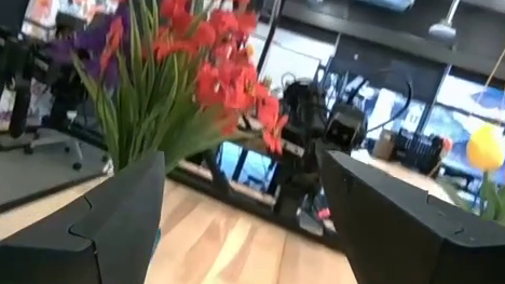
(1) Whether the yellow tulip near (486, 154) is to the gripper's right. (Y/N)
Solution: Y.
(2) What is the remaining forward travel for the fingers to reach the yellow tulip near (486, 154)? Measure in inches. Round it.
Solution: About 9 in.
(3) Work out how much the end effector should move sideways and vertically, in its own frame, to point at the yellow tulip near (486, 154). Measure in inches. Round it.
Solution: 10 in to the right / 5 in down.
